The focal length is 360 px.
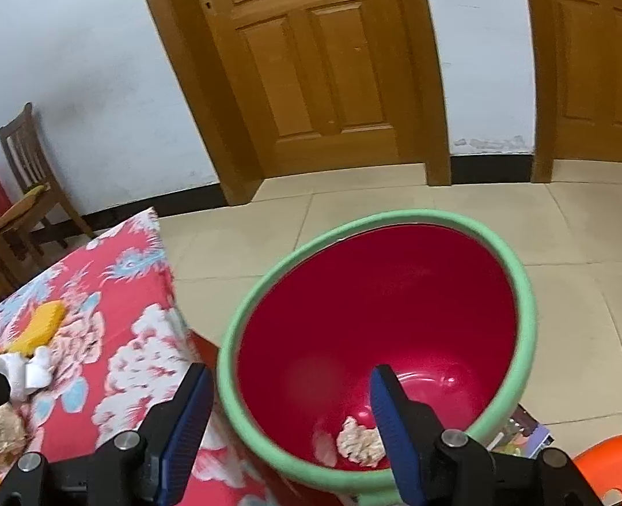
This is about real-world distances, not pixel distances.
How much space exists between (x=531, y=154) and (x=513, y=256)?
123.6 centimetres

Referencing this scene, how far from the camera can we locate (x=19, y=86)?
128.0 cm

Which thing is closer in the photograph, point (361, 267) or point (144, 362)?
point (144, 362)

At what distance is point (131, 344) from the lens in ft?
0.888

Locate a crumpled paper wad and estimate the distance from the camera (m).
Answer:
[359,443], 0.394 m

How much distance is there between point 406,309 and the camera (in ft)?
1.300

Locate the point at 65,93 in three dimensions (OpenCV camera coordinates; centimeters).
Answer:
(-119.6, -82.6, 132.2)

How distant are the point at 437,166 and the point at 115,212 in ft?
5.523

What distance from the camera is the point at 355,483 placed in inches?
6.88

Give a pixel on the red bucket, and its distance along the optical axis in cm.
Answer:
[526, 313], 19.6 cm

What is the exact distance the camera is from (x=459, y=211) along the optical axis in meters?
1.193

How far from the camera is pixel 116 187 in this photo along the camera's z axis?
168.1cm

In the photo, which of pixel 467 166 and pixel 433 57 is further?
pixel 467 166

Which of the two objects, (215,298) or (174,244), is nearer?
(215,298)

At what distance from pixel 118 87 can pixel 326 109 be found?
936 millimetres

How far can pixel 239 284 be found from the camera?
3.901ft

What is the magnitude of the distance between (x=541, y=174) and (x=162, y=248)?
1392mm

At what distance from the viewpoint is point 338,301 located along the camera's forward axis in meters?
0.382

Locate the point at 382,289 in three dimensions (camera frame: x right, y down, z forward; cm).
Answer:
(7.9, 3.9, 38.2)
